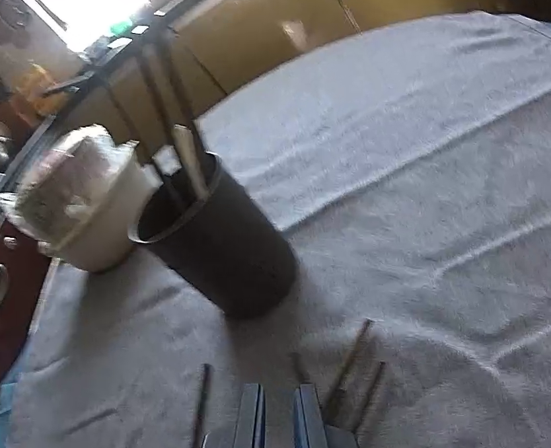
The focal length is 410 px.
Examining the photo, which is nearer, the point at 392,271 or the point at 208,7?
the point at 392,271

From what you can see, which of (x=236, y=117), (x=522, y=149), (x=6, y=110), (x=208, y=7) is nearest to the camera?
(x=522, y=149)

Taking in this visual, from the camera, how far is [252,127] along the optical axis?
53.0 cm

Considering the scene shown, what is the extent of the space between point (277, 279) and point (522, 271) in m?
0.166

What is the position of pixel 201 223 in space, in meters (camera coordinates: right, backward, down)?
(-0.045, -0.243, -0.001)

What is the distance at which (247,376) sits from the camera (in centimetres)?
26.4

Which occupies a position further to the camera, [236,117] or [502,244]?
[236,117]

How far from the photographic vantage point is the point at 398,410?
0.192m

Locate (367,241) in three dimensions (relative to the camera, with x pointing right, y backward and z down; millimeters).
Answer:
(66, -286, 12)

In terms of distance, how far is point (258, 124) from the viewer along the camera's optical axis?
1.731 feet

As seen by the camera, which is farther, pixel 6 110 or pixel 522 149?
pixel 6 110

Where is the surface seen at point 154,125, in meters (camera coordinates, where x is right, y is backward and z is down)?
(-0.354, -1.151, -0.302)

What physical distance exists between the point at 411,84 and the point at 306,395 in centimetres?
37.3

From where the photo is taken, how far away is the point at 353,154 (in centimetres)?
36.6

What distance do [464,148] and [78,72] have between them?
1672 mm

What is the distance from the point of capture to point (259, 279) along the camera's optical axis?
0.919ft

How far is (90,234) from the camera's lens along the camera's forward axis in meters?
0.442

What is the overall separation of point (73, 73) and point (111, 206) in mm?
1398

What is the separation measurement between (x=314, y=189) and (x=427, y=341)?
18.6 centimetres

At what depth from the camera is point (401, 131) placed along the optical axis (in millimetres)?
351

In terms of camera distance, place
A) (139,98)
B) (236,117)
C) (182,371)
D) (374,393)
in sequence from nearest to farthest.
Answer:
1. (374,393)
2. (182,371)
3. (236,117)
4. (139,98)

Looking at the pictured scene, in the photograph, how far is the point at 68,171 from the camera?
0.425 metres

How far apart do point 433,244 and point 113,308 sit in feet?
1.151
